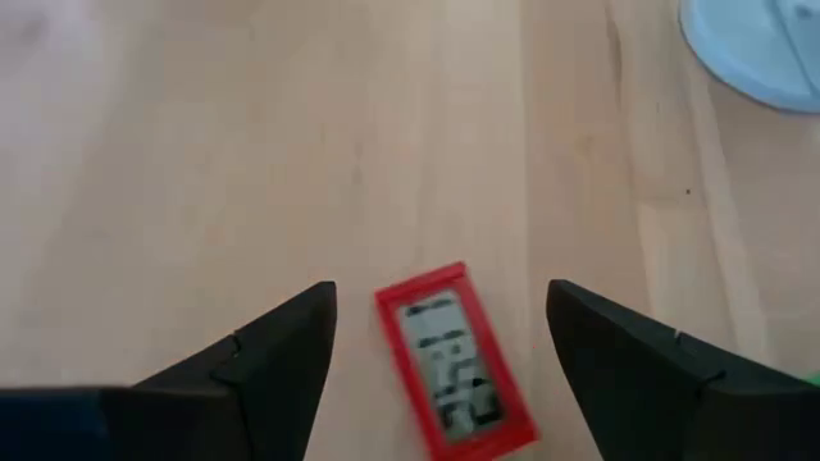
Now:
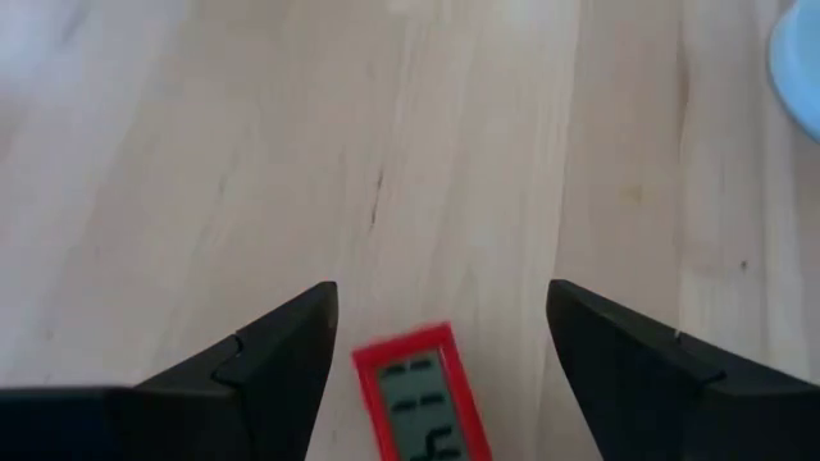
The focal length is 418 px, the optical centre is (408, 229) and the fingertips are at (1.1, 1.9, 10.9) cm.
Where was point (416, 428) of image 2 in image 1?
[442, 362]
